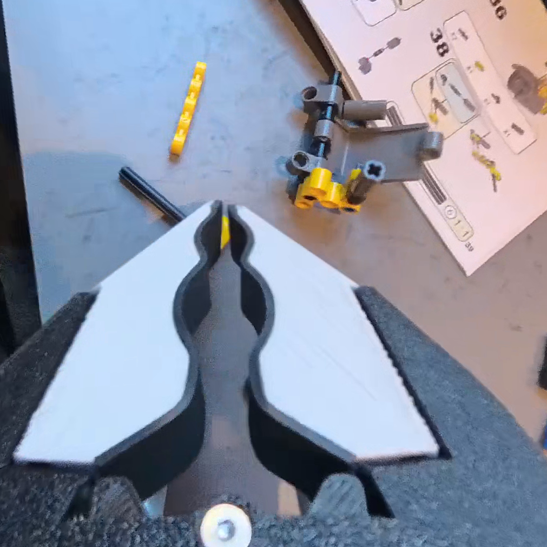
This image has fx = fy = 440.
please estimate depth for point (54, 83)
I need it in mm. Return JSON.
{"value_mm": 153}
Now determine: point (73, 45) or point (389, 374), which is farther from the camera? Return JSON.
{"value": "point (73, 45)"}
Give me the depth of point (67, 115). I need it in mm. Return JSON.
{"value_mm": 153}
Say the depth of point (370, 335). I need it in mm. Return JSON.
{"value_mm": 88}
Point (67, 115) and point (433, 182): distance? I need it in mm. Return JSON.
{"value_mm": 155}
Tell me if point (26, 324) is nearer to the camera than 500 millimetres. Return JSON.
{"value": true}
How far back from the lens is point (433, 182)? I need it in mm. Return JSON.
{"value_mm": 199}
